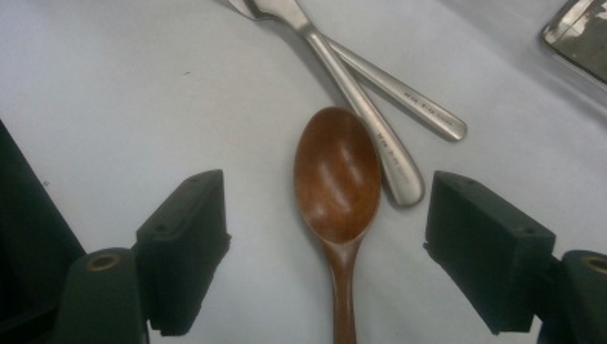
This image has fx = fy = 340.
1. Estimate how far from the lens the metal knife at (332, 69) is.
18.2 centimeters.
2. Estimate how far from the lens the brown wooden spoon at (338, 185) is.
15.5 centimeters.
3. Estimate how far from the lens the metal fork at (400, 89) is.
18.4 centimeters.
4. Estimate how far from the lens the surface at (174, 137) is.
18.2 centimeters.
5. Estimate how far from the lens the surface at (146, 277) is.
6.6 centimeters.
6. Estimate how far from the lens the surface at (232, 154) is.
17.8 centimeters.
